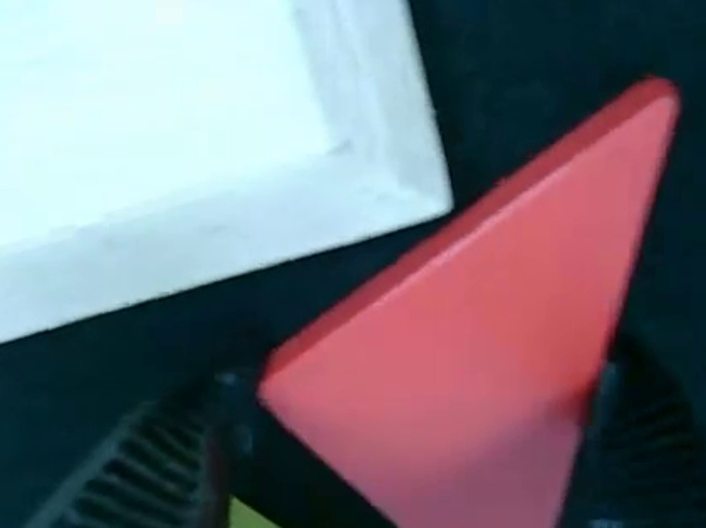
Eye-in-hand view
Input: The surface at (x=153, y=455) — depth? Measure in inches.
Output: It's about 3.8 in away.
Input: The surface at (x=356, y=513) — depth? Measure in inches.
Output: It's about 5.3 in away.
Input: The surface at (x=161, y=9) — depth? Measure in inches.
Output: It's about 3.7 in away.
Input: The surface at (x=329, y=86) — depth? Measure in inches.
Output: It's about 3.9 in away.
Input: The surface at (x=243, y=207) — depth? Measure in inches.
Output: It's about 4.0 in away.
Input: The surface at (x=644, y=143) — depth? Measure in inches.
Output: It's about 4.0 in away.
